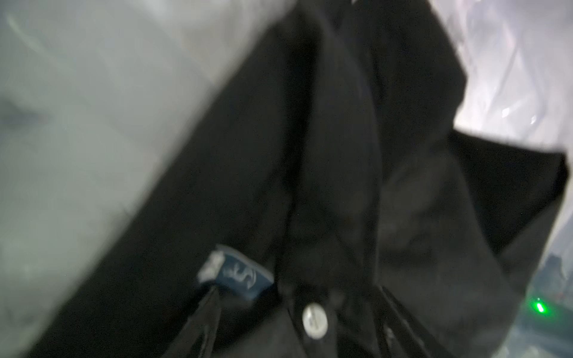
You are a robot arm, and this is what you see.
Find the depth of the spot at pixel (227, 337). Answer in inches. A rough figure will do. 4 in.
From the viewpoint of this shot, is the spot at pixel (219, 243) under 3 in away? No.
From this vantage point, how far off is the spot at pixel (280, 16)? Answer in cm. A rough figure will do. 9 cm.
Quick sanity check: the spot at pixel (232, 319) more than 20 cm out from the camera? No.
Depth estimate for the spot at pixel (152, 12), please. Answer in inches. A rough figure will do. 3 in.
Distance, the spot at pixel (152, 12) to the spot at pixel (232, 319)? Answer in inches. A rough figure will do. 5 in.
